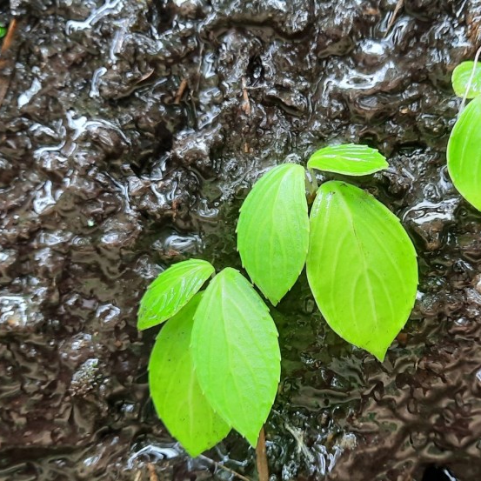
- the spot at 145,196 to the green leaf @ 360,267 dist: 2.4 inches
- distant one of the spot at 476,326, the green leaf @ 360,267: The spot at 476,326
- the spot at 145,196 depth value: 6.7 inches
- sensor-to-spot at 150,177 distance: 6.8 inches
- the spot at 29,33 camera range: 6.6 inches
